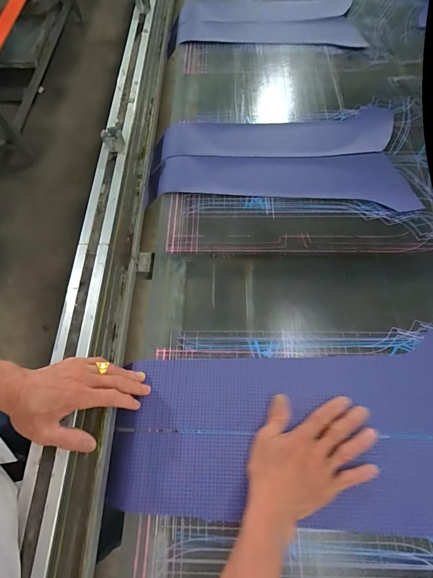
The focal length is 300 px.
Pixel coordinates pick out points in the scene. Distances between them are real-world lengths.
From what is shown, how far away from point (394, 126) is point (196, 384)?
1.997ft

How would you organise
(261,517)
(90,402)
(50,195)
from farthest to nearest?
(50,195)
(90,402)
(261,517)

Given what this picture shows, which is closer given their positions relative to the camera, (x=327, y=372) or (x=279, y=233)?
(x=327, y=372)

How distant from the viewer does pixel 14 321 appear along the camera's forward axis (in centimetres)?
120.9

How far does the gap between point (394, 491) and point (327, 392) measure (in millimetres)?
127

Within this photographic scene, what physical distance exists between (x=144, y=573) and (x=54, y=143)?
5.866ft

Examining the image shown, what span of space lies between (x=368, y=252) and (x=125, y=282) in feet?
1.290

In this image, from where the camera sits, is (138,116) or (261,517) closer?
(261,517)

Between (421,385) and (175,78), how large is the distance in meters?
0.757

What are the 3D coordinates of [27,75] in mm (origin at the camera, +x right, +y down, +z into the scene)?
(-1035, -1171, 1651)

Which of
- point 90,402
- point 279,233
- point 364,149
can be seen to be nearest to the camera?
point 90,402

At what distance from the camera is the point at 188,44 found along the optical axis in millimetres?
702

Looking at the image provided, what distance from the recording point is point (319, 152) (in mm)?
570

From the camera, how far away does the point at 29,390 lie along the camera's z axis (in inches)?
13.55

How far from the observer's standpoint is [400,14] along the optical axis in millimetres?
735

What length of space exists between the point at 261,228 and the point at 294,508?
387 mm

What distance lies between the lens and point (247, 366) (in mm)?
428

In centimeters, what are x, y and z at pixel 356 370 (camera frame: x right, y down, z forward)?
(19.4, 11.3, 42.2)

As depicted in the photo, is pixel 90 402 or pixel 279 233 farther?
pixel 279 233

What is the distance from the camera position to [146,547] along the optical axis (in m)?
0.350

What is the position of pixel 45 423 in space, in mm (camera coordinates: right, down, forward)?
(-188, 148, 333)

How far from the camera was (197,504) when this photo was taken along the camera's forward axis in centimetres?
36.7

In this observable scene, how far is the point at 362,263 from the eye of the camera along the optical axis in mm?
486
